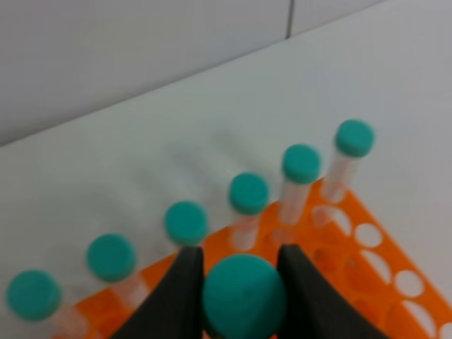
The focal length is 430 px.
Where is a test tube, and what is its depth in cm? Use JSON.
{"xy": [244, 297], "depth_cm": 9.5}
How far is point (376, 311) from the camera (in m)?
0.25
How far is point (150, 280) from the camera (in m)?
0.25
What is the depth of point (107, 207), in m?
0.33
